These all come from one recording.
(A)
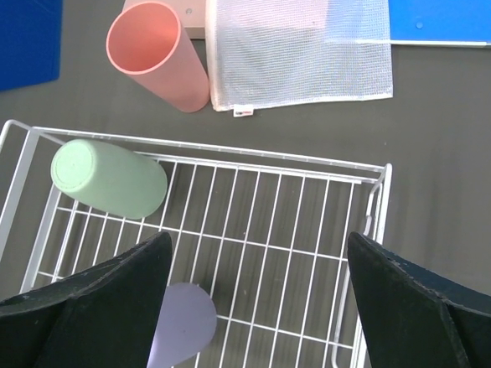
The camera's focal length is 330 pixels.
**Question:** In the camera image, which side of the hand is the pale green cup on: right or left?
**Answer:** Left

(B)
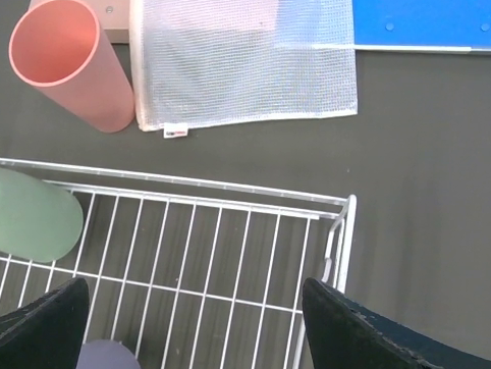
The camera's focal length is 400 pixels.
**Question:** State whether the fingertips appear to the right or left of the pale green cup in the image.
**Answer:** Right

